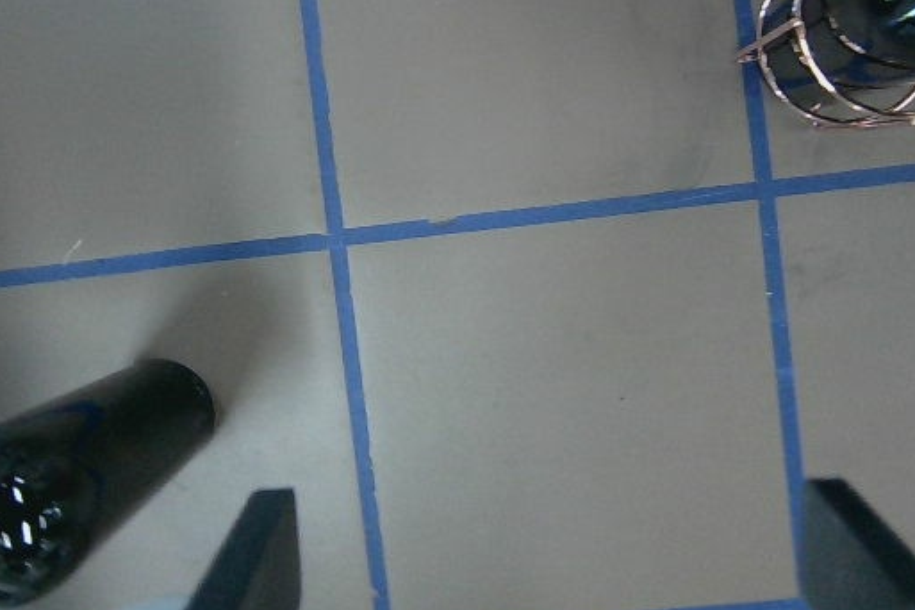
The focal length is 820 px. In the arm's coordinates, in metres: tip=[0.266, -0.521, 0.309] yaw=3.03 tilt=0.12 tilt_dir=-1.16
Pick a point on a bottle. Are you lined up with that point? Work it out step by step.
Bottle: pixel (27, 493)
Going straight down, the gripper lands at: (539, 306)
Offset right in the picture ≈ -0.203 m
Offset up in the picture ≈ -0.054 m
Picture right, in the arm's axes = (cos(yaw), sin(yaw)) = (cos(3.03), sin(3.03)) = (-0.994, 0.111)
Picture up, in the arm's axes = (-sin(yaw), cos(yaw)) = (-0.111, -0.994)
Move = offset right × picture right + offset up × picture up = -0.203 × (-0.994, 0.111) + (-0.054) × (-0.111, -0.994) = (0.208, 0.031) m
New position = tip + move = (0.266, -0.521) + (0.208, 0.031) = (0.474, -0.490) m
Distance to move = √(0.208² + 0.031²) = 0.210 m
Lined up (within 0.02 m)? 0.210 ≥ 0.02, so no
